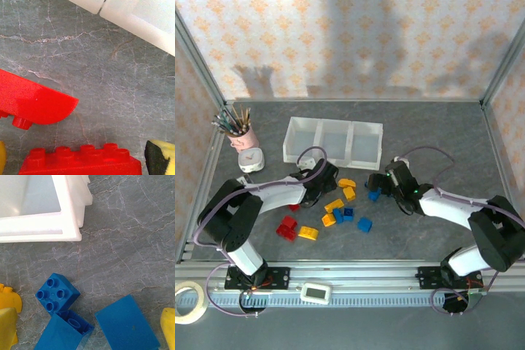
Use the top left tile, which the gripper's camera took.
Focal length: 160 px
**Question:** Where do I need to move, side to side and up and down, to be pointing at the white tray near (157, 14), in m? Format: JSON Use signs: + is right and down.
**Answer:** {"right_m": 0.046, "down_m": -0.070}

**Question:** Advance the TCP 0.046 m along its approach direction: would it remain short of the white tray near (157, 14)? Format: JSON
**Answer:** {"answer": false}

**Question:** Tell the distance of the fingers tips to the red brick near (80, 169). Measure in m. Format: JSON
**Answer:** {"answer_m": 0.016}

